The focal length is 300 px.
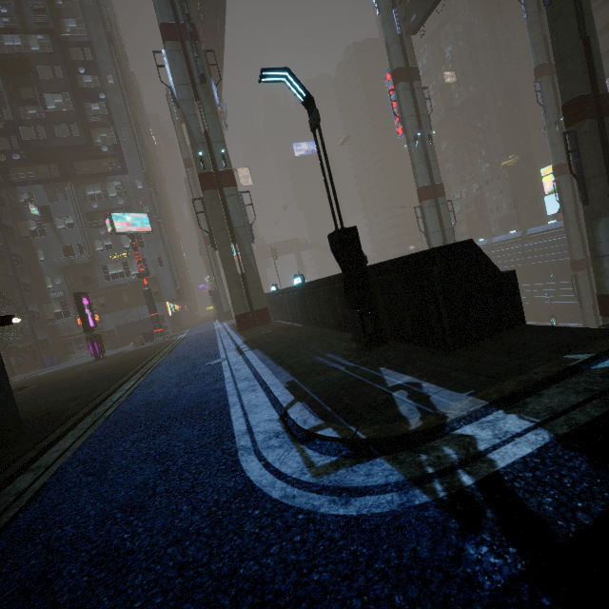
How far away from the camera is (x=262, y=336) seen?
14648 millimetres

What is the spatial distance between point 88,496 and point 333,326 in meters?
8.45

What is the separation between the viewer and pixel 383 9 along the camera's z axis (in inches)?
897

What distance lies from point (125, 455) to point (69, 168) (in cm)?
4039

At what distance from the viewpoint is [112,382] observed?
11.7m

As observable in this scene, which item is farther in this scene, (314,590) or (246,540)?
(246,540)

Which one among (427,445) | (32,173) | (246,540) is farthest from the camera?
(32,173)

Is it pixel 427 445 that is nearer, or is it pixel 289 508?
pixel 289 508

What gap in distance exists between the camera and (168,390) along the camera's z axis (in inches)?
327

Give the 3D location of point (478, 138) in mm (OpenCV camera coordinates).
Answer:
(34682, -33162, 60812)

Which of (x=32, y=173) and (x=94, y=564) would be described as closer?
(x=94, y=564)

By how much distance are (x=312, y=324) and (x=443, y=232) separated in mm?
16149

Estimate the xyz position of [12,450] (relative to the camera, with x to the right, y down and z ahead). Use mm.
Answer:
(-5964, 2987, 6227)

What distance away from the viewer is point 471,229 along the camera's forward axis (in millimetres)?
71375

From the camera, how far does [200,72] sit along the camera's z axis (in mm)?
18078

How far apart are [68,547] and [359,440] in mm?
3057

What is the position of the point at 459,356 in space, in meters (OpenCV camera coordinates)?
(2.77, 0.93, 5.46)

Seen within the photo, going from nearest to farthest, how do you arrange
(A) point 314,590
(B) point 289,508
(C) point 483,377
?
(A) point 314,590 < (B) point 289,508 < (C) point 483,377

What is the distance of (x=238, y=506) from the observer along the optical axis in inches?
115

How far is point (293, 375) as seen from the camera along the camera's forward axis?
22.4 feet

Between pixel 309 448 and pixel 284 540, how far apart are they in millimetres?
1293

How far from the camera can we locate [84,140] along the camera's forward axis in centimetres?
3244

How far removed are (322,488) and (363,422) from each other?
1221 millimetres
